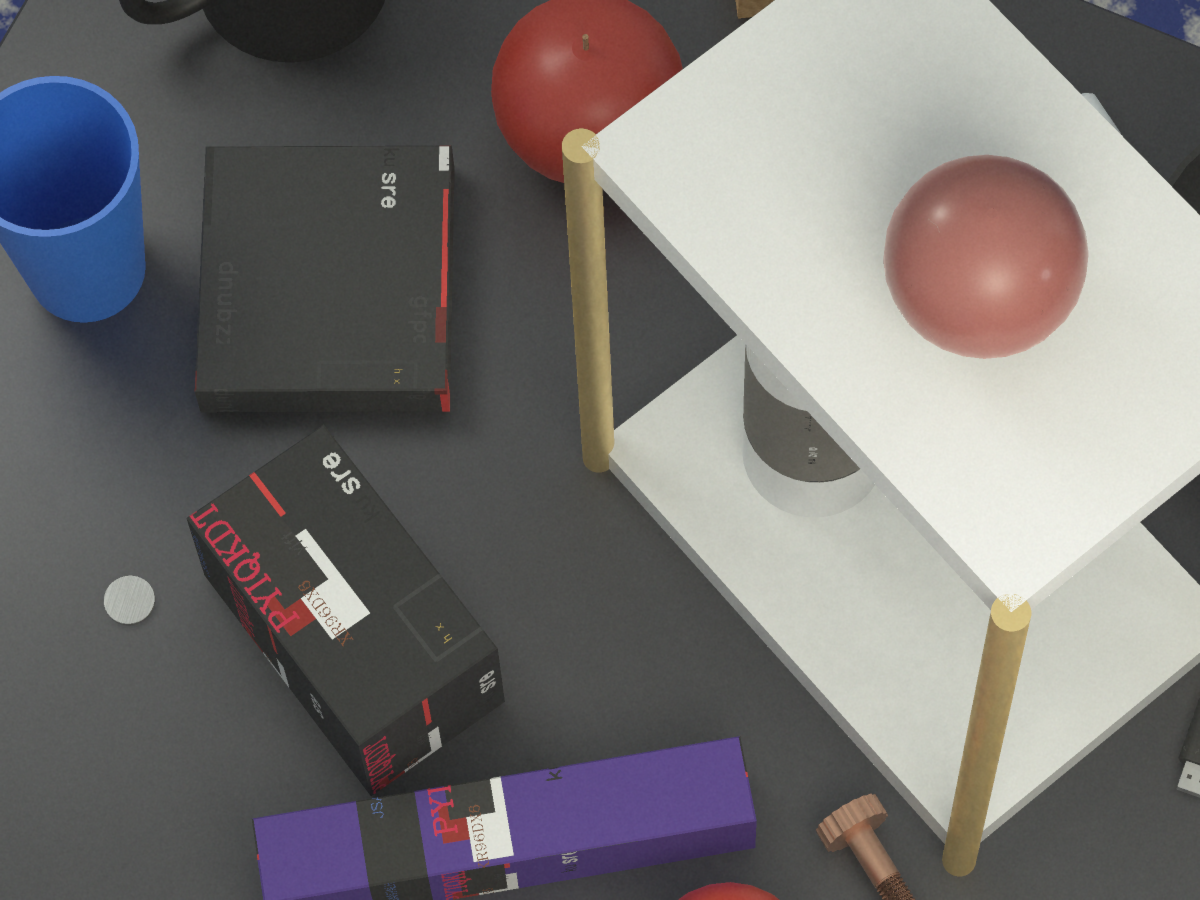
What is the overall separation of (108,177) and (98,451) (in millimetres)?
117

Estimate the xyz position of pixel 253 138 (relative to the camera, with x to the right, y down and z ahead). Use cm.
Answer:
(-15.3, -13.7, 182.5)

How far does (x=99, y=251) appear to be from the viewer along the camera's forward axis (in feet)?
5.64

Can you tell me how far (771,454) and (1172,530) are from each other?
0.18 meters

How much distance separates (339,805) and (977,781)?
0.874 feet

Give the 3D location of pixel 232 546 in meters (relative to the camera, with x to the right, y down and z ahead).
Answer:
(-0.149, 0.039, 1.679)

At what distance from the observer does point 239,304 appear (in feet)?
5.80

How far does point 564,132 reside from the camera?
1753 mm

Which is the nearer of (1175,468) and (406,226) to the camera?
(1175,468)

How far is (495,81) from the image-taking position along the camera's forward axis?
177.5cm

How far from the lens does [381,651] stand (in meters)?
1.66

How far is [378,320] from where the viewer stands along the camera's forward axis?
1.76 metres

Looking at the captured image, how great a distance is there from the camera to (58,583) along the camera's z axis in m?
1.75

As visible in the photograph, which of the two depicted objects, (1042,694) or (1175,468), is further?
(1042,694)

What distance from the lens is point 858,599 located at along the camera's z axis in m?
1.72

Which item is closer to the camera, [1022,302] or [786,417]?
[1022,302]

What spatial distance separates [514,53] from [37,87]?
0.668 ft
